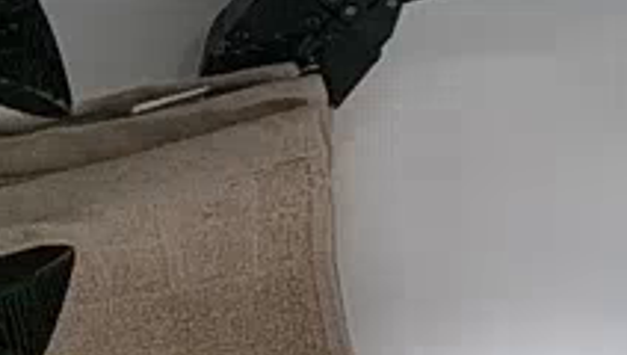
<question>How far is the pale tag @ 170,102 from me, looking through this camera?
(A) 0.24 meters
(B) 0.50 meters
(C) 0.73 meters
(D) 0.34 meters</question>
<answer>A</answer>
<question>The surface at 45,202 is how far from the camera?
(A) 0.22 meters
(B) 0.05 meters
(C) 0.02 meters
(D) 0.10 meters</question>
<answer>A</answer>
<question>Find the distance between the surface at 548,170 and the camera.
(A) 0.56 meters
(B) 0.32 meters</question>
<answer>B</answer>
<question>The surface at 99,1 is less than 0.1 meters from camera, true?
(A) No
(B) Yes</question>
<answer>A</answer>
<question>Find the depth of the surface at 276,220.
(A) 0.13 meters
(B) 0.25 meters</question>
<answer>B</answer>
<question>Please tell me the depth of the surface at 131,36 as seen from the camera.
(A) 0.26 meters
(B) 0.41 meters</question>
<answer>A</answer>
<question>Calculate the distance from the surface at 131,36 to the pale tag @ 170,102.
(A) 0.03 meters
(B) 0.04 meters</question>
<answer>B</answer>
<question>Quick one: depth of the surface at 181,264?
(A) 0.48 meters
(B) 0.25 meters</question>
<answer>B</answer>
